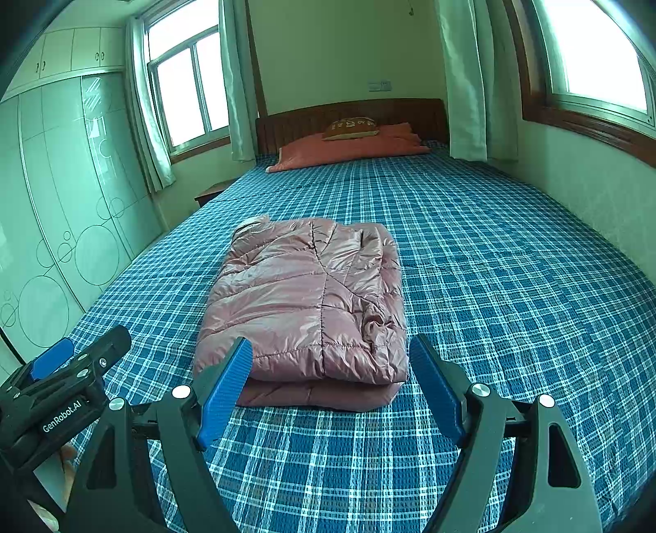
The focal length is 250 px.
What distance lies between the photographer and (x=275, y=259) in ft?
1.253

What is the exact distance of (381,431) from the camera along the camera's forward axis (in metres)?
0.212

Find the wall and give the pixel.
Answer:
(595,185)

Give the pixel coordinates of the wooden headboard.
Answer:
(353, 113)

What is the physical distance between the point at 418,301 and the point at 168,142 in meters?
2.818

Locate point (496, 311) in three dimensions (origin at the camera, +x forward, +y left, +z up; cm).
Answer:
(30.7, -23.7, -5.2)

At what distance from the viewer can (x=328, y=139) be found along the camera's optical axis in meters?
1.509

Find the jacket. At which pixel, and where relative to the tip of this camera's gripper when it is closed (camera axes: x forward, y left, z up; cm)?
[304, 295], offset (17.3, 3.5, 1.2)

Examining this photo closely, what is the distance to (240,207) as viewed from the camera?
34.11 inches

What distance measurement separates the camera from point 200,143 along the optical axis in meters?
1.971

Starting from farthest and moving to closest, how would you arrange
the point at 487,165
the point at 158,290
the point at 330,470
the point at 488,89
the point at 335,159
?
1. the point at 335,159
2. the point at 487,165
3. the point at 488,89
4. the point at 158,290
5. the point at 330,470

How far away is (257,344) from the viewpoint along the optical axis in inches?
9.65

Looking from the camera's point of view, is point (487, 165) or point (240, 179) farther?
point (240, 179)

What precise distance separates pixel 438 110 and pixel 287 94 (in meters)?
1.262

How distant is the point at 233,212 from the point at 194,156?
176.3 centimetres

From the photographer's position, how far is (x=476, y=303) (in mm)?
328

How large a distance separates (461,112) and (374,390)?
1102mm

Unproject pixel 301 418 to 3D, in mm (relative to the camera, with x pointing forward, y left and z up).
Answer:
(235, 33, -151)

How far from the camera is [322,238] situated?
16.74 inches

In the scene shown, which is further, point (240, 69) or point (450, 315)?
point (240, 69)
